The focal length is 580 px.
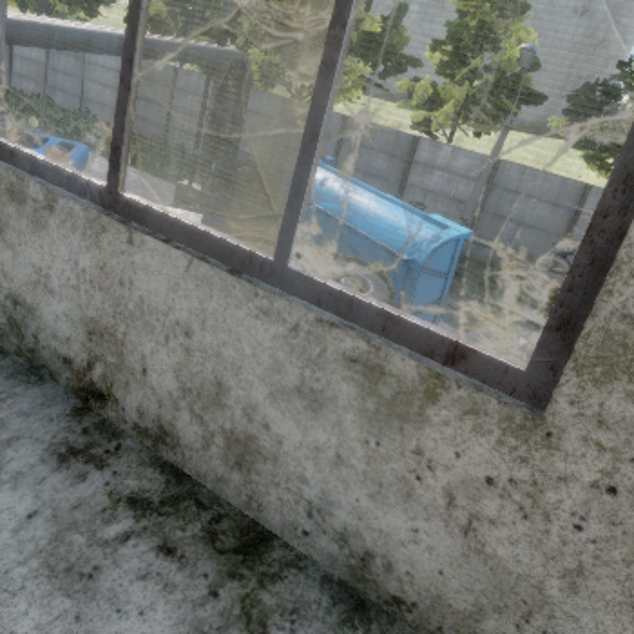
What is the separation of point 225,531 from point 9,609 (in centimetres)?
66

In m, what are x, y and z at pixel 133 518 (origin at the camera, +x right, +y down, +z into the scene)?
(-0.60, 0.63, 1.91)

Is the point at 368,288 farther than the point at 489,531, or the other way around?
the point at 368,288

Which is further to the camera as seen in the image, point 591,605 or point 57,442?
point 57,442

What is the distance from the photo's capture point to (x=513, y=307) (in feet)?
60.5

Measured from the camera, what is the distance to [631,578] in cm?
155

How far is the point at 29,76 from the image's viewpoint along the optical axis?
94.1 ft

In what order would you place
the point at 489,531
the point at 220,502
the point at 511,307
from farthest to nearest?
the point at 511,307
the point at 220,502
the point at 489,531

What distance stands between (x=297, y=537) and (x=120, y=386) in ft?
2.72

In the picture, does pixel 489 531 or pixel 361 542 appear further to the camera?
pixel 361 542

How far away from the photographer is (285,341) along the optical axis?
178 cm

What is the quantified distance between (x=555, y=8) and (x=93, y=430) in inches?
3560

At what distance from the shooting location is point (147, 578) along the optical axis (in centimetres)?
175

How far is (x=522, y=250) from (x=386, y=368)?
20.5m

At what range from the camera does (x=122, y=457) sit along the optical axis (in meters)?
2.12

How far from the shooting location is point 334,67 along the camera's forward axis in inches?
58.1

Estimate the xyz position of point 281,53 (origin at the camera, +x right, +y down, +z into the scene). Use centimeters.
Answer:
(-153, -1130, 2338)

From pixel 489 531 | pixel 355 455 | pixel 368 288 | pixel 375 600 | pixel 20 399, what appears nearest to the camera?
pixel 489 531

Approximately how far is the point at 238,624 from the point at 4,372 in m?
1.37

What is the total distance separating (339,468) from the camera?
1834 mm

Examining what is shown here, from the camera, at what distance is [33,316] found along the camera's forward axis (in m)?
2.31

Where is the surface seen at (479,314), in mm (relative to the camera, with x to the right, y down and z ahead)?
(4498, -222, 17202)

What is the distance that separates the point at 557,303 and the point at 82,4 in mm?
38328
